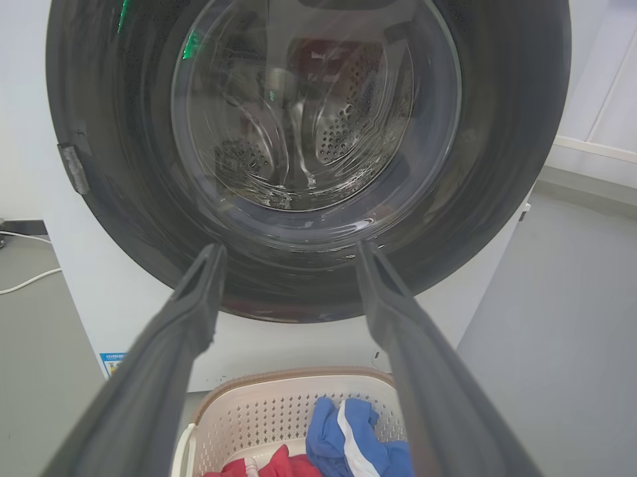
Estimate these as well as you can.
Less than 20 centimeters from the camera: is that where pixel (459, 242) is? No
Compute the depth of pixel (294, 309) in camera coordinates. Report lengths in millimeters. 428
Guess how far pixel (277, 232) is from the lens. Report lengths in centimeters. 42
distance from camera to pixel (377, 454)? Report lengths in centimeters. 39
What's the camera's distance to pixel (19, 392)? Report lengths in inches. 21
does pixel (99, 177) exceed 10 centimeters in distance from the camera Yes
